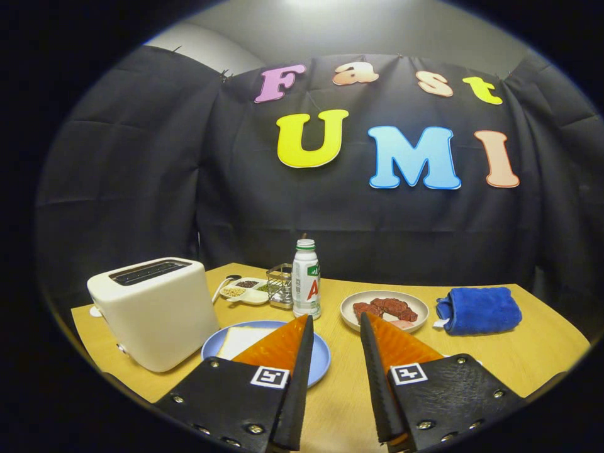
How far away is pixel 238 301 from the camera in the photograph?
49.2 centimetres

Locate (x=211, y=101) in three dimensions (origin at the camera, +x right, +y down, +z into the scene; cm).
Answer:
(-57.0, -81.5, 85.6)

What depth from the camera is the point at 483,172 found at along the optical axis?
1.666ft

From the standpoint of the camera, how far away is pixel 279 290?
489mm

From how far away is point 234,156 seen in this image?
851 mm

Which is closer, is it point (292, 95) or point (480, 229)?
point (480, 229)

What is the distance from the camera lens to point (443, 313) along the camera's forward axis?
333 mm

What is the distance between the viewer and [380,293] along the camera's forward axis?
1.614ft

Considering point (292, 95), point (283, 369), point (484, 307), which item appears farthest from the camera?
point (292, 95)

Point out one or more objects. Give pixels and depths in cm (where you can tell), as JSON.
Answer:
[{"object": "blue plate", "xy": [319, 358], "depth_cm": 25.3}, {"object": "bread", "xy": [240, 341]}]

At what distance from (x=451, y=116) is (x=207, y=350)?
111.0 centimetres

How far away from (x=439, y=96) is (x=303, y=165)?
0.721m

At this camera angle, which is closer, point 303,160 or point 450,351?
point 450,351

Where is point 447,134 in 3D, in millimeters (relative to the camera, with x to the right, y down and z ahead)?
(543, -426, 554)

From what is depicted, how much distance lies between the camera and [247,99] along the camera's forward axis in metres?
0.850

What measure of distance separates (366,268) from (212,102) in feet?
4.201

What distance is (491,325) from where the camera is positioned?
0.211 meters

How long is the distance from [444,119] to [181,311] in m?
1.035
